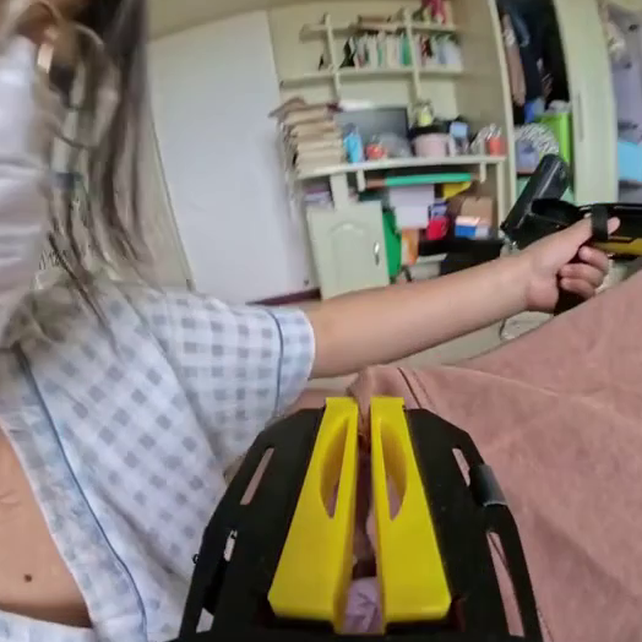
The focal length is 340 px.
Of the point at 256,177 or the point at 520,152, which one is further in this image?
the point at 256,177

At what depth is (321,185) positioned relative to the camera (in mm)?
2038

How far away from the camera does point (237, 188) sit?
2.487 meters

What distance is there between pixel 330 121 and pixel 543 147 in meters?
1.284

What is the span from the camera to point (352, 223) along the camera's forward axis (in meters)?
1.957

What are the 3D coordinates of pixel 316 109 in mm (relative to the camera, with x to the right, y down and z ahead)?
(-52, -1187, 1786)

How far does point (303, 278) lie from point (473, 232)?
1286 millimetres

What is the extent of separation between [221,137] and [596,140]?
253.6cm

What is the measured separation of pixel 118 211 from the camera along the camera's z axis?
176.5cm

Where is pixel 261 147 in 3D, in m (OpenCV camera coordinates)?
(-0.444, -1.264, 2.387)

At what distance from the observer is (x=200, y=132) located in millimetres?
2354

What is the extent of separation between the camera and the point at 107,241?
162.4cm

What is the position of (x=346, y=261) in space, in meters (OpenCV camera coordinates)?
(0.142, -0.352, 2.028)

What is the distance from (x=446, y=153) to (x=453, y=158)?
7.1cm

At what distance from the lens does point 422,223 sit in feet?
7.335

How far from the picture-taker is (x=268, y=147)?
93.86 inches

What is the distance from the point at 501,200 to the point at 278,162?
1.523 meters

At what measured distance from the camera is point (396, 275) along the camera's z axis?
2.326m

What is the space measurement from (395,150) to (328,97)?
0.697m
